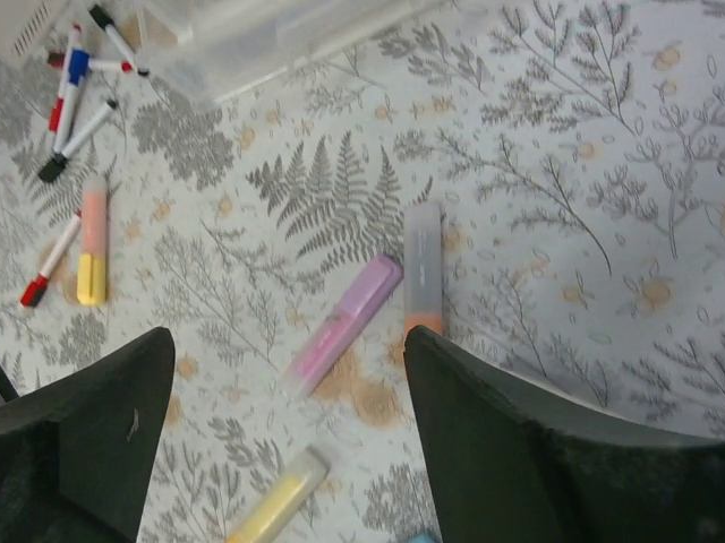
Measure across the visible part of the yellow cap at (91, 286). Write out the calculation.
Physical span ≈ 4.2 cm
Opposite edges: (91, 256), (91, 304)
Span in the image = 304 − 256 = 48 px
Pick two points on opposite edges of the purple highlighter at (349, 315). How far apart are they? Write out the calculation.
Physical span ≈ 11.3 cm
Opposite edges: (292, 392), (392, 260)
Span in the image = √((392 − 292)² + (392 − 260)²) = 166 px
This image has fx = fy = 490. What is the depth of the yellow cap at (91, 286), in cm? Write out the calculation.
Distance = focal length × physical span / span in the image = 490 × 4.2 / 48 = 42.9 cm
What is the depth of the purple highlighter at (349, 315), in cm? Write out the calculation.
Distance = focal length × physical span / span in the image = 490 × 11.3 / 166 = 33.4 cm
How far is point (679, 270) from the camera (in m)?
0.273
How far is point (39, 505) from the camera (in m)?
0.072
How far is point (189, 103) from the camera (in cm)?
42.7
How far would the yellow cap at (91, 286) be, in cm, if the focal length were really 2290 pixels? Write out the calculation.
Distance = focal length × physical span / span in the image = 2290 × 4.2 / 48 = 200.4 cm
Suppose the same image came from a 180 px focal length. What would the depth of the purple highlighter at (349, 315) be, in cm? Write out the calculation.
Distance = focal length × physical span / span in the image = 180 × 11.3 / 166 = 12.3 cm
